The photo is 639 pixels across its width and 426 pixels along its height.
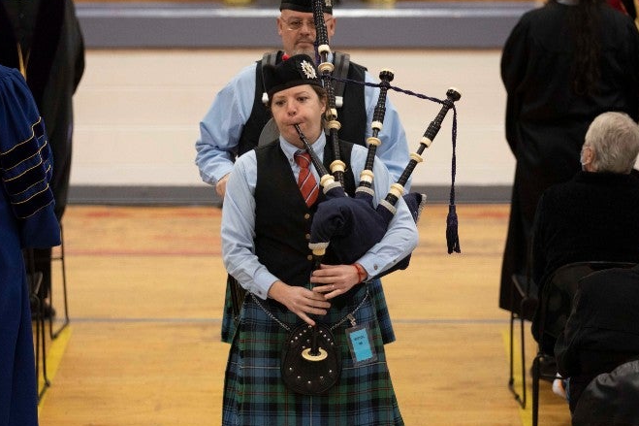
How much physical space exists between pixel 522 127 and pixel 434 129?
3.47 m

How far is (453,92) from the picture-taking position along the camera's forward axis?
7.66 metres

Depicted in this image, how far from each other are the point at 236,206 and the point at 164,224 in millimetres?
8809

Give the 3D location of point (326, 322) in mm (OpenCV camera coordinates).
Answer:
(19, 311, 7637)

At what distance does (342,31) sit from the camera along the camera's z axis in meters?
16.6

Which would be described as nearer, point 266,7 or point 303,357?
point 303,357

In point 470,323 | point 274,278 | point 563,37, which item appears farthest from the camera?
point 470,323

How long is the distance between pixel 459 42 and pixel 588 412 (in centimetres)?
1052

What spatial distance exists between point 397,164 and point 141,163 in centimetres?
888

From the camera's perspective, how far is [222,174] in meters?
8.57

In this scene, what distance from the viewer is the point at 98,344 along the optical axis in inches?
477

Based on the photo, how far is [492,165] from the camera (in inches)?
676

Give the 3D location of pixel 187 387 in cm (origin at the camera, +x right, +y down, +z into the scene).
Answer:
(-54, 72, 1104)

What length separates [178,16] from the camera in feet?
55.1

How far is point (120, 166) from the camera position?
56.8ft

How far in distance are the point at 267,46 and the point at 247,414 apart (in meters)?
9.15

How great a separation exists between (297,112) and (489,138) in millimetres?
9673

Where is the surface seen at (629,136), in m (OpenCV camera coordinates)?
(1.01, -0.25, 8.79)

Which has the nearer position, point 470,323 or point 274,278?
point 274,278

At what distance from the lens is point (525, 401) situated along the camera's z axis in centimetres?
1068

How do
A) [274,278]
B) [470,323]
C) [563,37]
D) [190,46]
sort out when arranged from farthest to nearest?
[190,46]
[470,323]
[563,37]
[274,278]

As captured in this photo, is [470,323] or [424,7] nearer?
[470,323]

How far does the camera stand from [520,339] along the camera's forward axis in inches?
489
